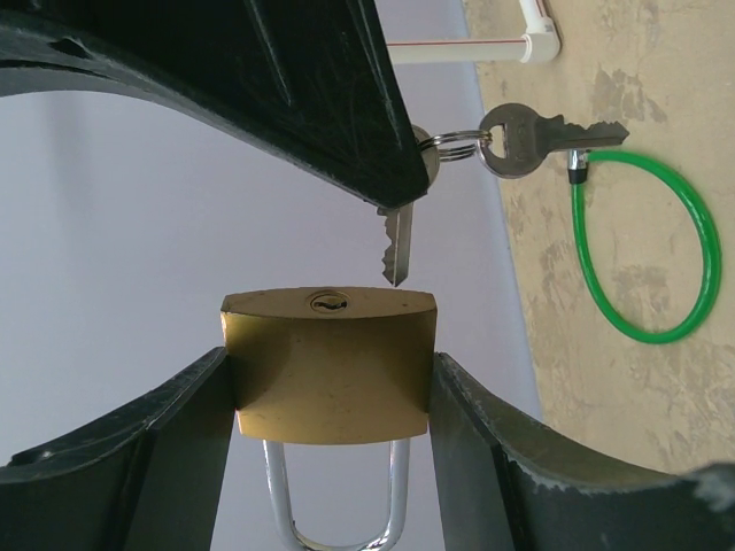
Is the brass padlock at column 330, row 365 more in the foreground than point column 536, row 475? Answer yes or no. No.
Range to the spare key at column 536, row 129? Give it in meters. Approximately 0.130 meters.
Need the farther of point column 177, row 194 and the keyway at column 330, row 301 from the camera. Point column 177, row 194.
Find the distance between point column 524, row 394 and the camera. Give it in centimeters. Approximately 82.1 centimeters.
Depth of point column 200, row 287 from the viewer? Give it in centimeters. Approximately 71.5 centimeters.
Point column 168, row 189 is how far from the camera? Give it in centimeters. Approximately 71.9 centimeters.
